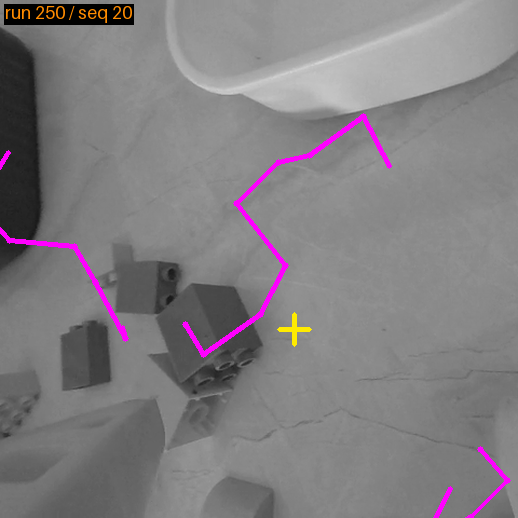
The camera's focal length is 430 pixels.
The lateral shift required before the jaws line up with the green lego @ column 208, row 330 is 54 millimeters left.
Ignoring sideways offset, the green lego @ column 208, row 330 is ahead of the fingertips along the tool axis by 96 millimeters.
